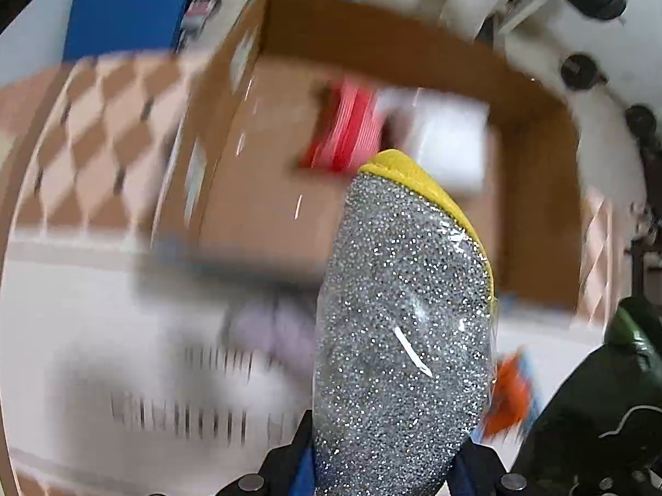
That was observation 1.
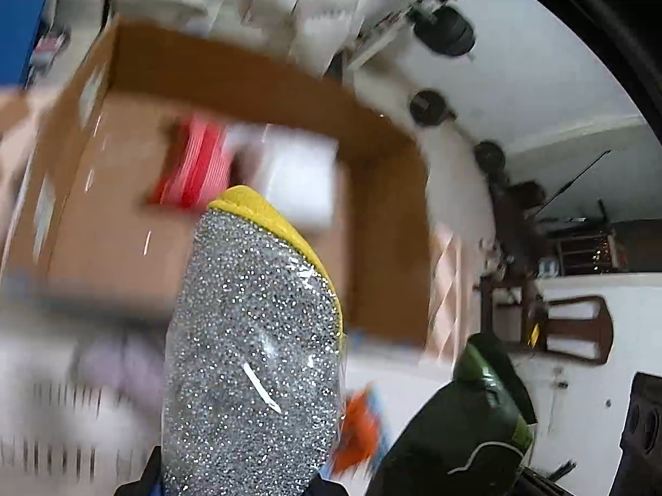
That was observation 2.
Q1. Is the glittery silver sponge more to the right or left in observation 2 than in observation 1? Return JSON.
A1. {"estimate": "left"}

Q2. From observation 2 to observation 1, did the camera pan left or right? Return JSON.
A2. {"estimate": "left"}

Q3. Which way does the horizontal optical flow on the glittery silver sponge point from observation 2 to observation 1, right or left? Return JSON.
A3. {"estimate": "right"}

